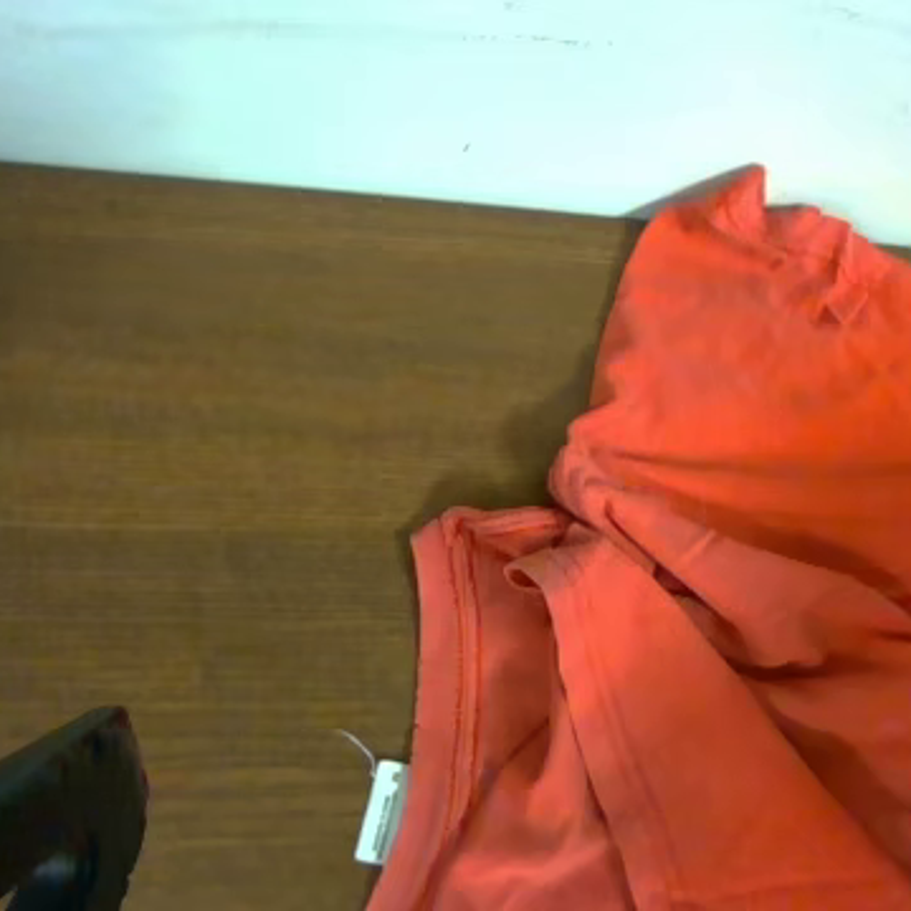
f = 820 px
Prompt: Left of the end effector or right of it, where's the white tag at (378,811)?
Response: left

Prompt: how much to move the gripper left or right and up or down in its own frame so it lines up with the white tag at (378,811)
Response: left by 0.06 m and down by 0.15 m

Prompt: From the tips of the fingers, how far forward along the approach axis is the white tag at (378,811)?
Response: approximately 0.12 m

